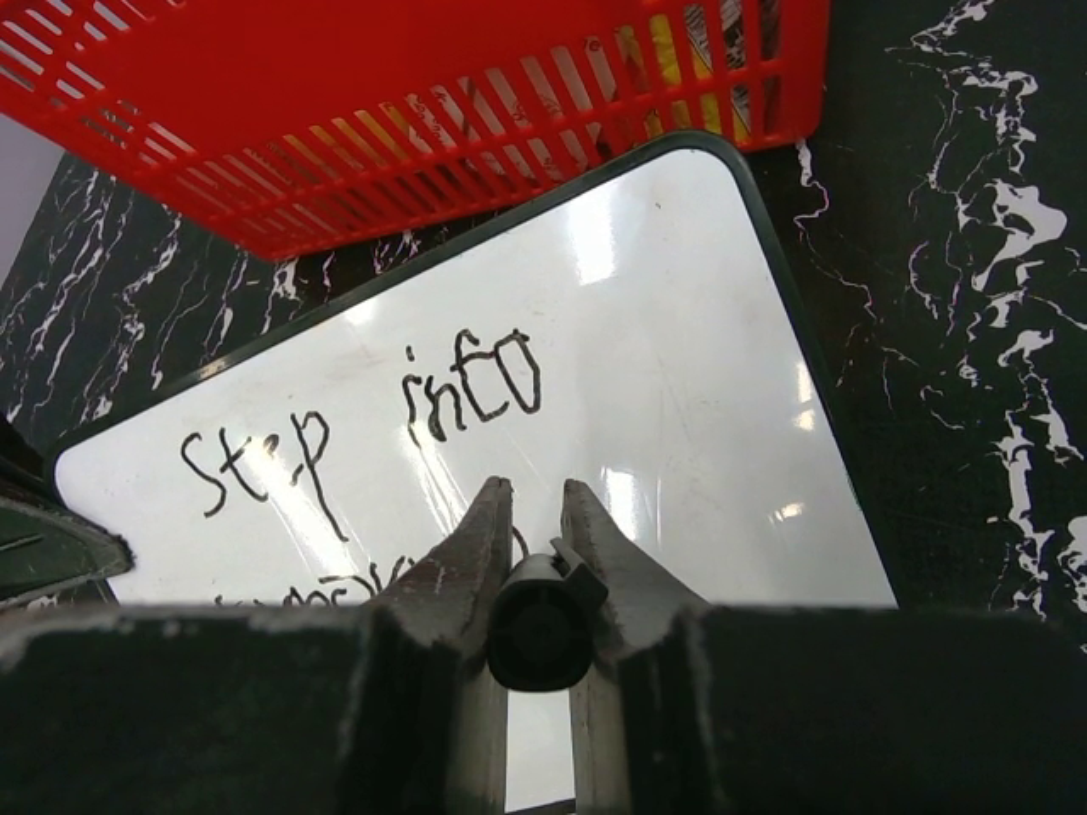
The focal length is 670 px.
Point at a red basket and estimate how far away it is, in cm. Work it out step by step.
Position in the image: (303, 126)
Endpoints: (36, 129), (812, 129)
Apparent span = 812 - 36 = 776 px
Actual span ~ 40.5 cm
Depth = focal length * actual span / apparent span = 670 * 40.5 / 776 = 35.0 cm
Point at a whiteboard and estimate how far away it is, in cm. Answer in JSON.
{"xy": [602, 338], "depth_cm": 21.0}
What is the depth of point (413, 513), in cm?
23.8
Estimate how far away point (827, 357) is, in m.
0.30
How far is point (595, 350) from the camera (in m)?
0.21
